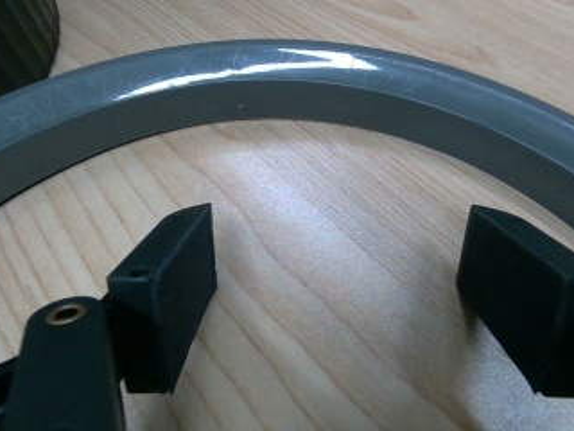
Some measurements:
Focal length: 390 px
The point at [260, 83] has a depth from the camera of 0.122 meters.
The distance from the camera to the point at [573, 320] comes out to 0.061 meters.
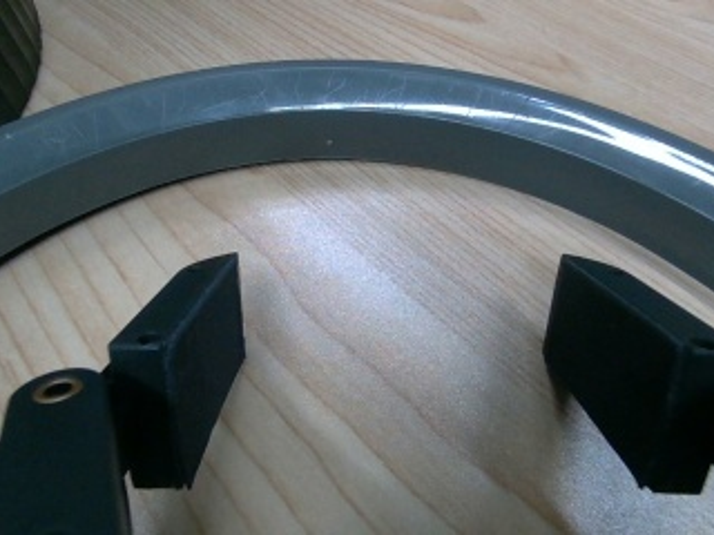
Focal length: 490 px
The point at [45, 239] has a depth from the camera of 0.120 meters.
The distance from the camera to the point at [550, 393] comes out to 0.102 meters.
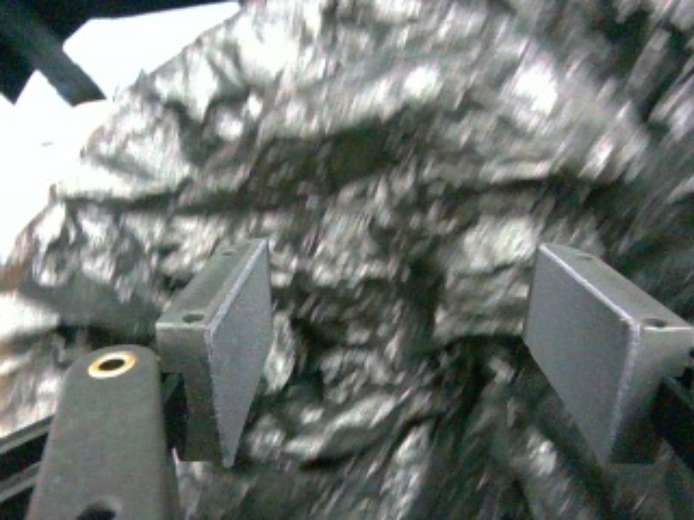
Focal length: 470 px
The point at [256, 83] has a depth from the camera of 0.183 meters.
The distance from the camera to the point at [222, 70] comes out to 0.184 meters.
